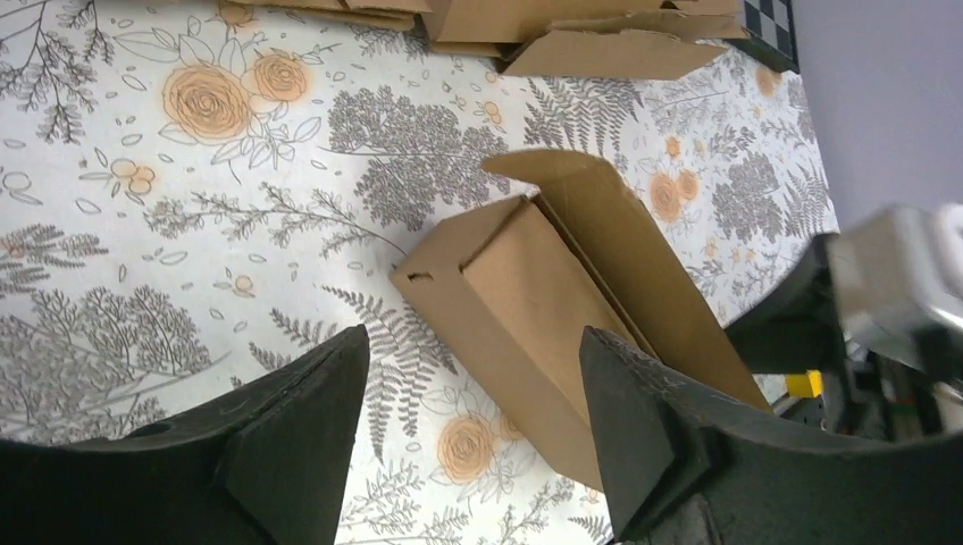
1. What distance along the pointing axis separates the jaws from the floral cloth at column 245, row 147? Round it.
Approximately 0.13 m
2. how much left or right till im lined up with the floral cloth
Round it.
Left: 0.12 m
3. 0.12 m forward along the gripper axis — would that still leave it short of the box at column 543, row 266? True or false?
False
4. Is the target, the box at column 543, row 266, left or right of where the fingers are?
Right
